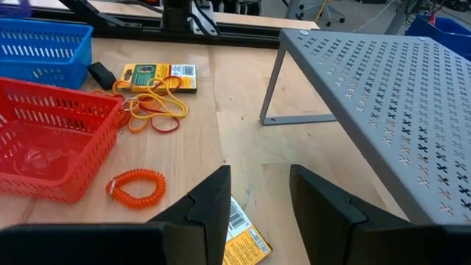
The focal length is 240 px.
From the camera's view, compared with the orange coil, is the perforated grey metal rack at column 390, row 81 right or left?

Right

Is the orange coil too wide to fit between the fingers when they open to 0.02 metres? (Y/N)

Y

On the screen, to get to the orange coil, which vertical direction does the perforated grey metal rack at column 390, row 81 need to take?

Down

